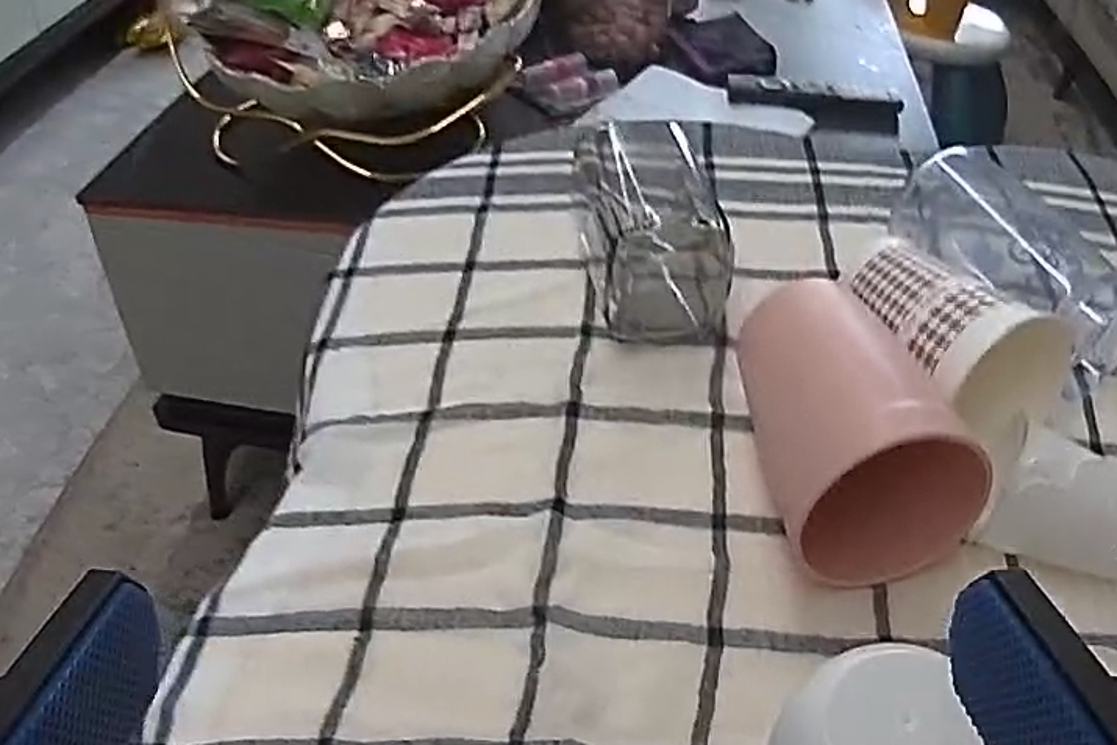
Please check if the pink cup's width goes beyond 200 mm. Answer: Nope
Tell me how far into the scene the pink cup sits, measured from the camera. Use millimetres. Answer: 324 mm
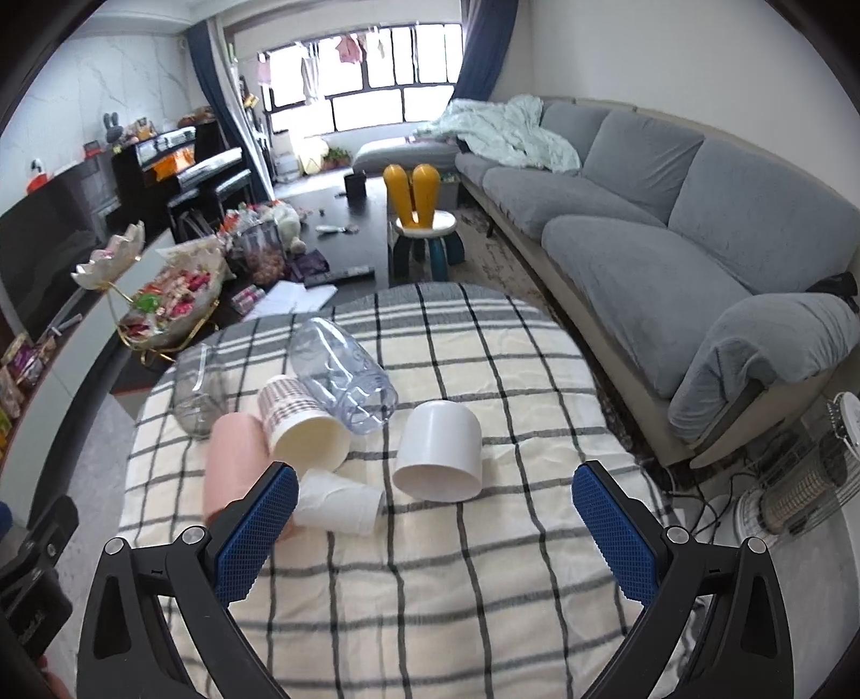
Please check if the white paper cup at column 437, row 466's width goes beyond 100 mm. Answer: Nope
Tell me how far into the scene the white paper cup at column 437, row 466 sits, measured from the camera. Use millimetres. Answer: 215 mm
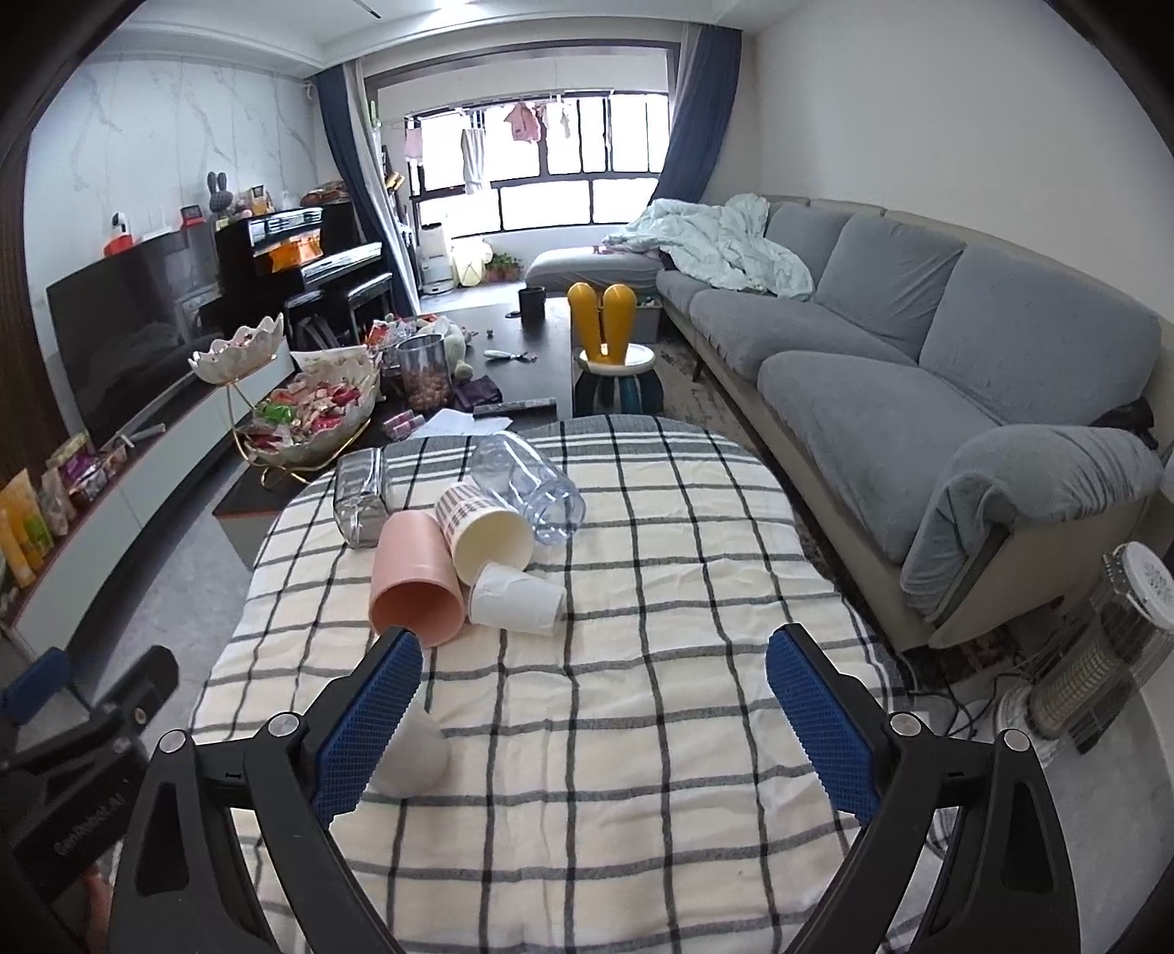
Tell me how far into the scene the checked cloth sits, measured from the camera. Use millimetres. Answer: 234 mm
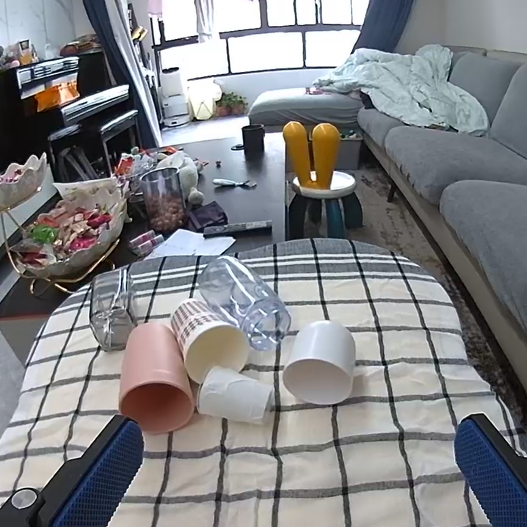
Tell me how far into the scene the white cup at column 318, row 374 sits, measured from the camera. Use millimetres. Answer: 342 mm
